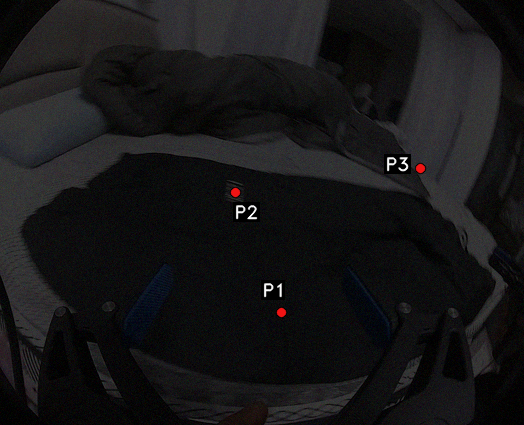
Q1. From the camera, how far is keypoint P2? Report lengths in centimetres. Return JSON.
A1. {"answer_cm": 36.7}

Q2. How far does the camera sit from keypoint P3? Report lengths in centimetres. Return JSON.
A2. {"answer_cm": 206.1}

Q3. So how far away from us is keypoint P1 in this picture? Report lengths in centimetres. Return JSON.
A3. {"answer_cm": 18.8}

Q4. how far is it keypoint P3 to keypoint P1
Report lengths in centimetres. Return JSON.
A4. {"answer_cm": 291.4}

